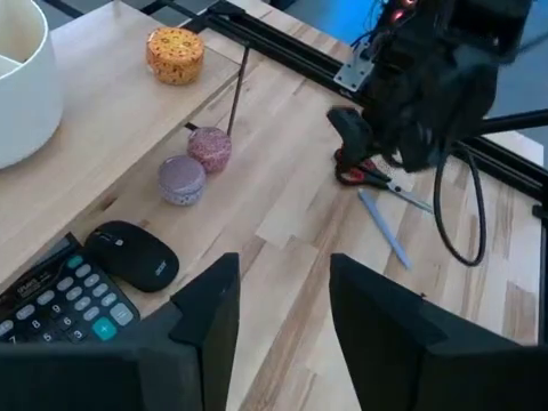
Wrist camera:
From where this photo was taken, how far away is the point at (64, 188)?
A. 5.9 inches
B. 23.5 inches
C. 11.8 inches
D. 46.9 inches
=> C
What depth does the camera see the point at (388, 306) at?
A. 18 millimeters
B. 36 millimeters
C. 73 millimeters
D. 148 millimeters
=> C
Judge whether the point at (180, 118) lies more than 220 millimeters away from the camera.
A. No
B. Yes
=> B
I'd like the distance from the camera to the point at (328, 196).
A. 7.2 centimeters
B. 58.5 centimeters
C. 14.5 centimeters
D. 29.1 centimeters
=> B
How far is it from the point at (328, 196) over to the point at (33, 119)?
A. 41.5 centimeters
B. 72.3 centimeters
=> A
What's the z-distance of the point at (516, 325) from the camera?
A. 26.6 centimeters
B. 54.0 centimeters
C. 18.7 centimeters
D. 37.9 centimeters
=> B
